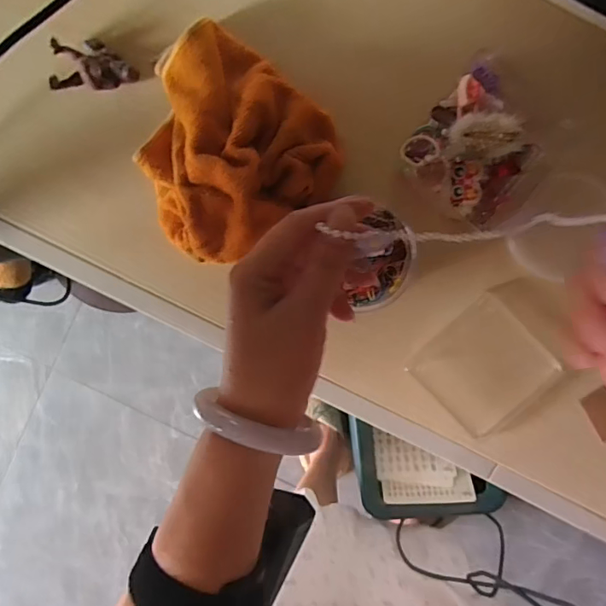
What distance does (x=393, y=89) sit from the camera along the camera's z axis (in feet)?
1.526

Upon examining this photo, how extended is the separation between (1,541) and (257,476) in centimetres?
112.5

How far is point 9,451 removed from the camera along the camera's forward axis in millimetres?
1027

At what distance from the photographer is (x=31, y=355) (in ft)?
3.314

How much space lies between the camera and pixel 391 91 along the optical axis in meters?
0.466

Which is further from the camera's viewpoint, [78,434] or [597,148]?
[78,434]

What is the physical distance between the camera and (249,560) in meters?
0.249

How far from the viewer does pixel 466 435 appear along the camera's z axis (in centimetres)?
41.1

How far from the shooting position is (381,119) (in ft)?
1.582

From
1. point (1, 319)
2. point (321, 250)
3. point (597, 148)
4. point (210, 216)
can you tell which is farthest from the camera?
point (1, 319)

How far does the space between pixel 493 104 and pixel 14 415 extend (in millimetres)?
1068

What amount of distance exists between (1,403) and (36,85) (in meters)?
0.860

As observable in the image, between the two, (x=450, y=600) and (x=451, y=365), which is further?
(x=450, y=600)

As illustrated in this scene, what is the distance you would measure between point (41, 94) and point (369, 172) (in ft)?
0.998

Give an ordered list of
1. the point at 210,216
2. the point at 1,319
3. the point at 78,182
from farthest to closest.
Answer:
the point at 1,319
the point at 78,182
the point at 210,216

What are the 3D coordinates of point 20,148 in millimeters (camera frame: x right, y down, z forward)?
(-227, -124, 388)

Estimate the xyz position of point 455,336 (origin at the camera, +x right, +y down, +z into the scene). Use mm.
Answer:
(126, 28, 400)

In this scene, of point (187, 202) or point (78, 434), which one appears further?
point (78, 434)

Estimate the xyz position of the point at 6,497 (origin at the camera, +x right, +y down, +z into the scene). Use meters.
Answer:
(-0.644, 0.422, 1.048)

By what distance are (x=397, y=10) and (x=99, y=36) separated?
0.250m

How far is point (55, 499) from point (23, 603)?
0.852 ft

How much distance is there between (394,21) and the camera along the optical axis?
0.429 m

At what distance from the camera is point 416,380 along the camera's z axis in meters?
0.406
